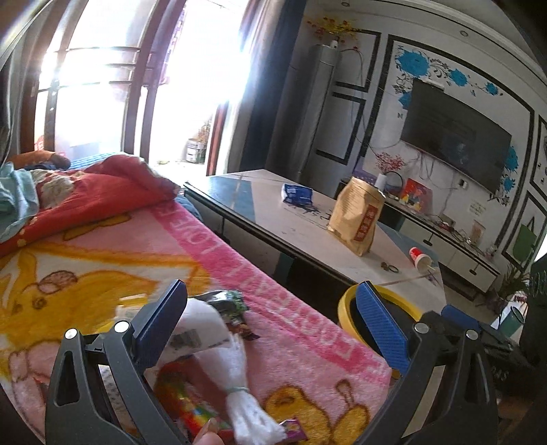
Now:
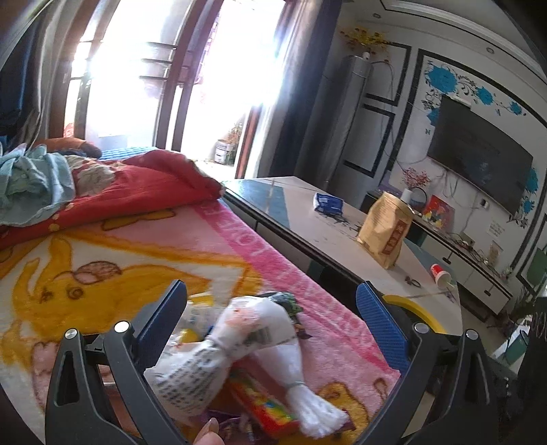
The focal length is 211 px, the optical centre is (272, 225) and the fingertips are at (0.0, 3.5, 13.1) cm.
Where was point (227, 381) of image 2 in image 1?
[158, 384]
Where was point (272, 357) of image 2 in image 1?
[212, 361]
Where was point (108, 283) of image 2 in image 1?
[66, 292]
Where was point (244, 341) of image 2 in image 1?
[171, 344]
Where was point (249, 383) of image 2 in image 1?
[181, 388]
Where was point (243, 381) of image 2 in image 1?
[176, 385]
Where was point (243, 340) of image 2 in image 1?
[170, 343]
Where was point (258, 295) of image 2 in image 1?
[203, 294]
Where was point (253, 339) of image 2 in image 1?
[181, 342]
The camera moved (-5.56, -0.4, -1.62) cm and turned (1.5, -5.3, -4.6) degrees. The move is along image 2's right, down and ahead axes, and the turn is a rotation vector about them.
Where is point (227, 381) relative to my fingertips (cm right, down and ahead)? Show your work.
In image 1: (158, 384)
Lens distortion: too large to triangulate
Depth by eye ≈ 14.7 cm
Right of the camera ≈ -4.1 cm
Down from the camera ≈ 14.0 cm
Offset = (right, down, depth) − fingertips = (-4.1, 14.0, 14.7) − (0.0, 3.5, 13.1) = (-4.1, 10.5, 1.6) cm
Would closing now pinch that exact spot? no
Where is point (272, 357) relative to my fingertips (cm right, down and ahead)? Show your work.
In image 1: (212, 361)
Lens distortion: too large to triangulate
Depth by eye ≈ 19.2 cm
Right of the camera ≈ 0.0 cm
Down from the camera ≈ 14.1 cm
Offset = (right, down, depth) − fingertips = (0.0, 14.1, 19.2) − (0.0, 3.5, 13.1) = (0.0, 10.6, 6.1) cm
Would closing now pinch that exact spot? no
